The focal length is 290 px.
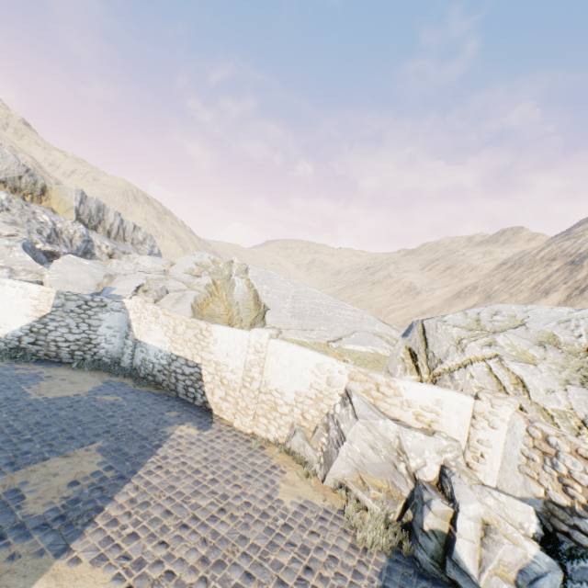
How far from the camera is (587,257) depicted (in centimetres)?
4125

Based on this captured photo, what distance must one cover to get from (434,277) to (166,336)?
76066 millimetres

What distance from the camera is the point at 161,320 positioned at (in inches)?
467

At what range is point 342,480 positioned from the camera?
7.35 metres

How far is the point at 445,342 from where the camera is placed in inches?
351

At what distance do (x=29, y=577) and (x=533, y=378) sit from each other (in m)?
10.1

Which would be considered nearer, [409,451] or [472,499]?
[472,499]

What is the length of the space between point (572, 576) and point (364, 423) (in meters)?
3.93

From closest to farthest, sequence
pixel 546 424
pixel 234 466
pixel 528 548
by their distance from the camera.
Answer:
pixel 528 548 → pixel 546 424 → pixel 234 466

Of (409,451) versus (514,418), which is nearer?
(514,418)

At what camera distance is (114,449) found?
290 inches

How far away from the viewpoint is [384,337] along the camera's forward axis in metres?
11.9

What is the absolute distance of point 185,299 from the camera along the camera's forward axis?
51.8 ft

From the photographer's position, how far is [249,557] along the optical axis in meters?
5.15

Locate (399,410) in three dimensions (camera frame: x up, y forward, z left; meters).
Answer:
(-2.94, 7.43, -2.66)

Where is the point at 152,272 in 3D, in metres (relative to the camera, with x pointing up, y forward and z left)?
(1.63, 22.19, 10.64)

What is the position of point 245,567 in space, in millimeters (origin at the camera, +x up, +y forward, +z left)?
(-4608, 4957, 813)

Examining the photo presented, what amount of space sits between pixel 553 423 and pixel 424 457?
2799mm

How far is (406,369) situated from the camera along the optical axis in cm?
938

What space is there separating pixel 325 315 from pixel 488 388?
7.26 metres

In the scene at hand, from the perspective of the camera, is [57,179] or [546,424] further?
[57,179]

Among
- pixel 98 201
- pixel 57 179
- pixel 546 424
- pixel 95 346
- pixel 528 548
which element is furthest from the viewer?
pixel 57 179

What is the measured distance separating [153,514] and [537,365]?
9.77 m
